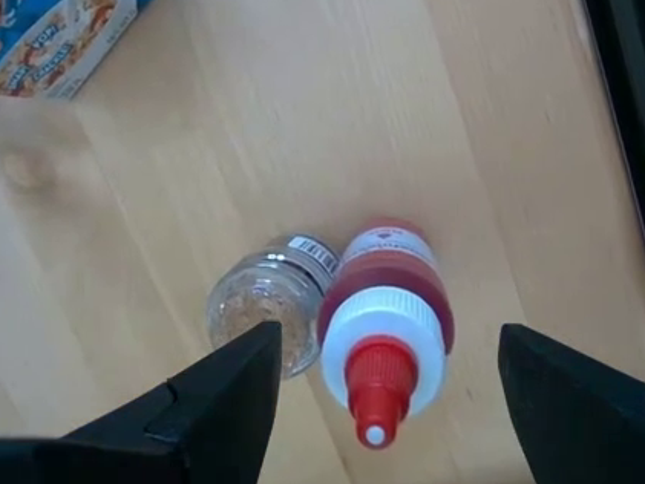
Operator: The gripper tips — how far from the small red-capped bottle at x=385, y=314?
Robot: approx 0.9 cm
